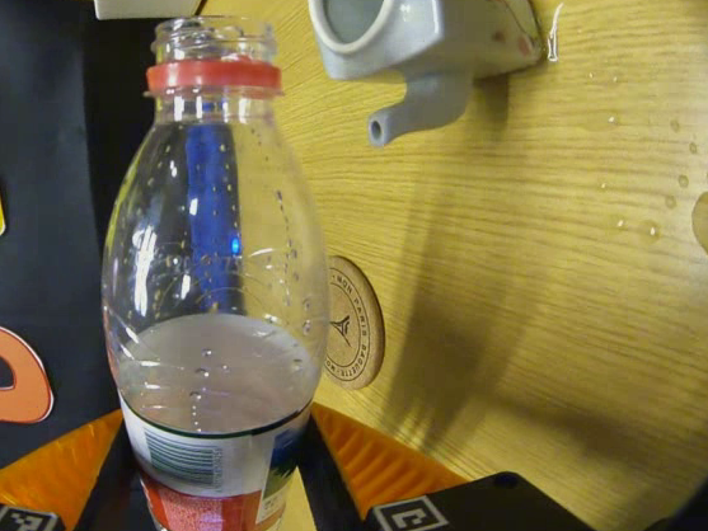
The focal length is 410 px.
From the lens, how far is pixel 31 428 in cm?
53.5

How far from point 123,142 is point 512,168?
0.535 m

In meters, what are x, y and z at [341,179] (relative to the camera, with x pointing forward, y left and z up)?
(0.264, 0.007, 0.064)

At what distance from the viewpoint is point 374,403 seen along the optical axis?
0.255 metres

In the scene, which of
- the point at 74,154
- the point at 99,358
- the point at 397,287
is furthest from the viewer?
the point at 99,358

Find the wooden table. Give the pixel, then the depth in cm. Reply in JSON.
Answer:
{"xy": [552, 311], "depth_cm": 14.9}

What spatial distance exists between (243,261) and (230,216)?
0.011 meters

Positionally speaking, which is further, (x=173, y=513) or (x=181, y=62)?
(x=173, y=513)

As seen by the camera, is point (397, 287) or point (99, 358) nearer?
point (397, 287)

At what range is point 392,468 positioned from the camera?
0.328 ft

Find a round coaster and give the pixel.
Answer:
[355,324]

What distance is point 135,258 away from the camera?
76 mm

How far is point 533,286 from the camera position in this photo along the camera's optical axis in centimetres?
15.6

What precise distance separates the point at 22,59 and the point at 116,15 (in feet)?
0.635

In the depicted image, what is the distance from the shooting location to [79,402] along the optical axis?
0.570 m

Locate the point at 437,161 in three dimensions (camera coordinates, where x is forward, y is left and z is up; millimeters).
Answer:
(191, -43, 55)

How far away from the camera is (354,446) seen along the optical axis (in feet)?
0.367

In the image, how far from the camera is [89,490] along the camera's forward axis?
0.232ft

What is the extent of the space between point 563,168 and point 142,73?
57.6 centimetres

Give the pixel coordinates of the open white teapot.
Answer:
(412,6)
